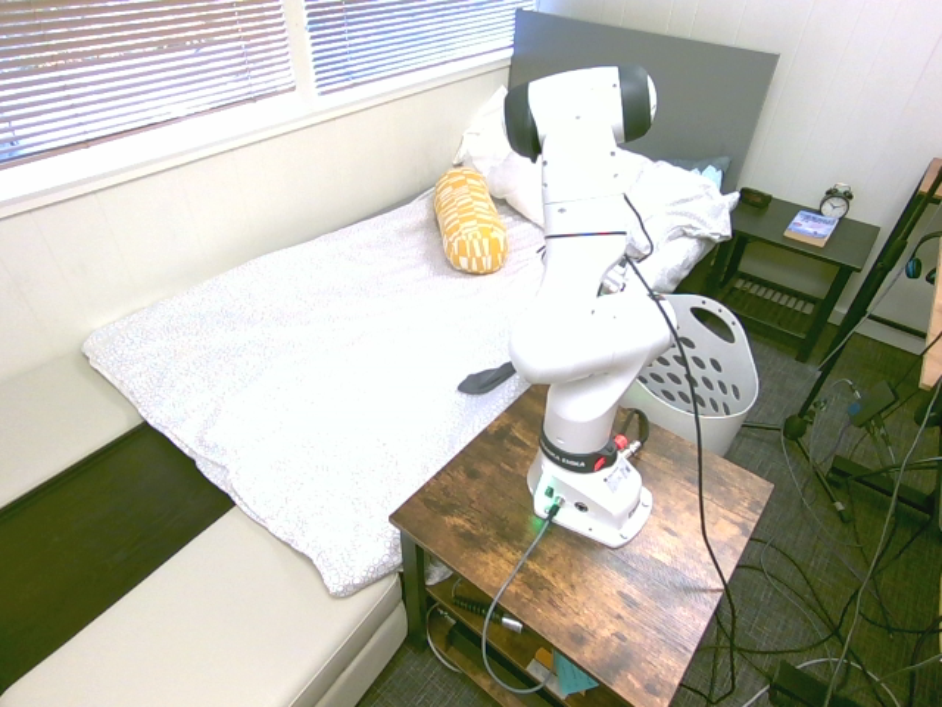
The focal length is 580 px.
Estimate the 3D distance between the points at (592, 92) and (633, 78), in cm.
5.5
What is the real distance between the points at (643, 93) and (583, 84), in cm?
8.0
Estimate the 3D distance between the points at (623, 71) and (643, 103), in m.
0.051
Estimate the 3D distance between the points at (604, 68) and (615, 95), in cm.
4.8
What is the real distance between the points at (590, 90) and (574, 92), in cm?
2.1
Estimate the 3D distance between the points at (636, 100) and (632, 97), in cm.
0.7
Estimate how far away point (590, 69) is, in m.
0.793
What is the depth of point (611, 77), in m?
0.776
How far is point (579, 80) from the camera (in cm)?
78.6
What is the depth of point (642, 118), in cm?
78.6
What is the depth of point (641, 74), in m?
0.773
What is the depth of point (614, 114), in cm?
78.1
